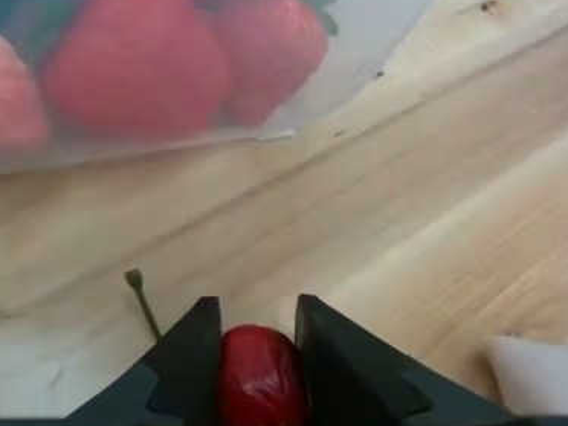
depth reading for the thin stem near [147, 312]: 0.105 m
the small red cherry near [261, 390] distance from lens: 0.087 m
the spot at pixel [329, 390] depth from viewpoint: 0.081 m
depth to the spot at pixel [361, 281]: 0.127 m
deeper of the spot at pixel [474, 254] and the spot at pixel [553, 191]: the spot at pixel [553, 191]
distance camera to the spot at pixel [159, 379]: 0.065 m
nearest to cam (the spot at pixel [434, 29]|the spot at pixel [191, 371]): the spot at pixel [191, 371]
